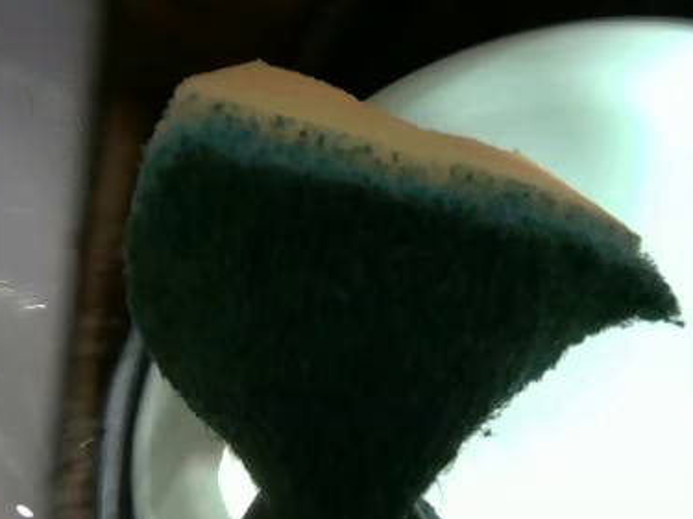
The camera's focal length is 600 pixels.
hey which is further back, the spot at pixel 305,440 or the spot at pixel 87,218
The spot at pixel 87,218
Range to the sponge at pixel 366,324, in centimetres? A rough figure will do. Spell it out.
Six centimetres
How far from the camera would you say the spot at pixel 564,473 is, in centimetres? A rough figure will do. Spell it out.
Sixteen centimetres
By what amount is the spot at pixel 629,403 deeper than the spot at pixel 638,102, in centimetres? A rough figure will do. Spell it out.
Three centimetres
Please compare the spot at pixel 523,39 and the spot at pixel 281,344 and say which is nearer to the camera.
The spot at pixel 281,344
